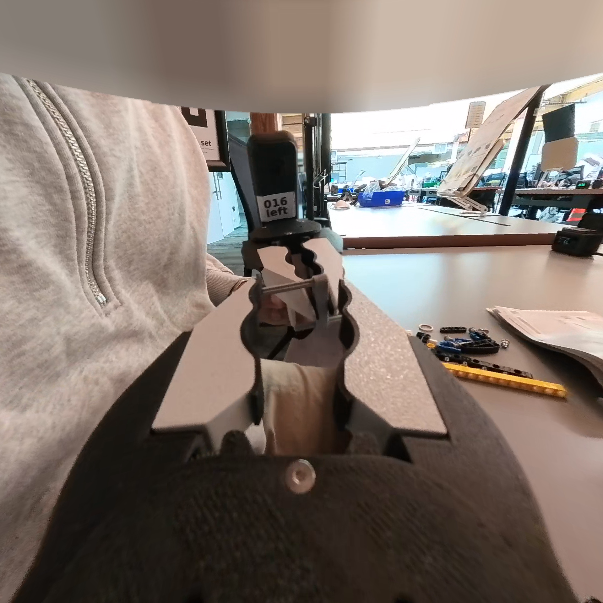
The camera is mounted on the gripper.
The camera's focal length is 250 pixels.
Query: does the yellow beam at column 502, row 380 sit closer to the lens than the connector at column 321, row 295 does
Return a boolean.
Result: False
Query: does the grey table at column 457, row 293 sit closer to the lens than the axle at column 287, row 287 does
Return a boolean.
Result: False
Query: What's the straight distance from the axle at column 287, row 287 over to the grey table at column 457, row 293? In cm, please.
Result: 38.1
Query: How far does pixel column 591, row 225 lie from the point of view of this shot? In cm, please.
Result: 59.2
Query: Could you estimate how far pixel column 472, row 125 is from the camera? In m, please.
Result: 3.752
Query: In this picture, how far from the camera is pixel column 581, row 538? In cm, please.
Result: 12.9
